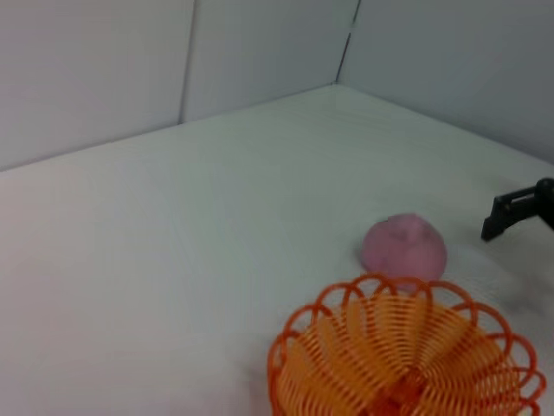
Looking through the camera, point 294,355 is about eleven inches away.
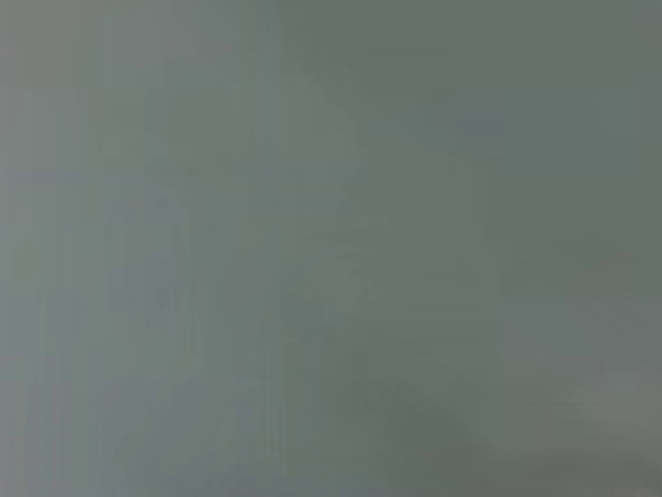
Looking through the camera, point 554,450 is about nine inches away.
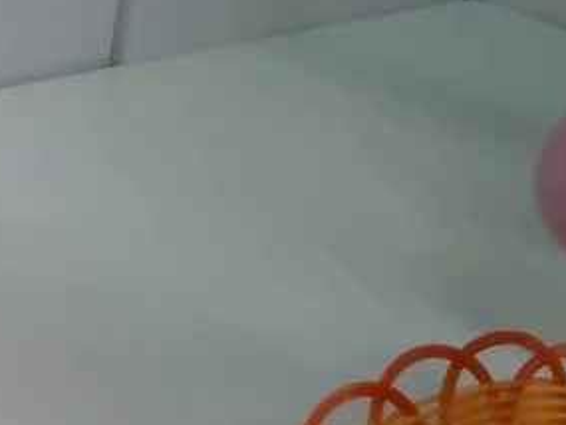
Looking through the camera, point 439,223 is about twenty inches away.
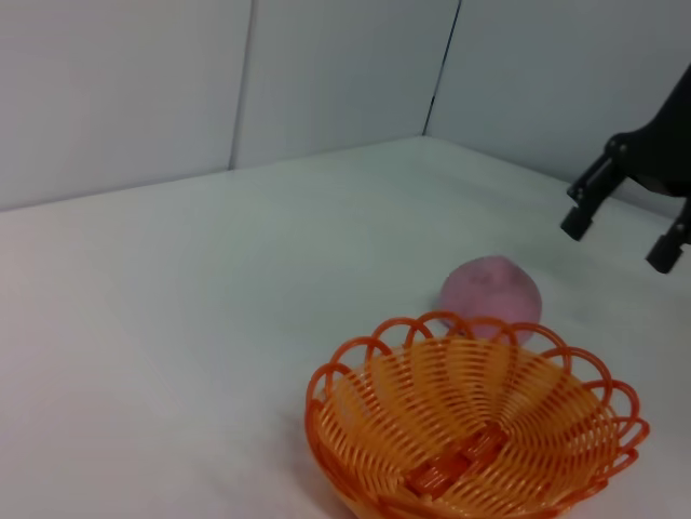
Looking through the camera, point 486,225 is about twenty-four inches away.
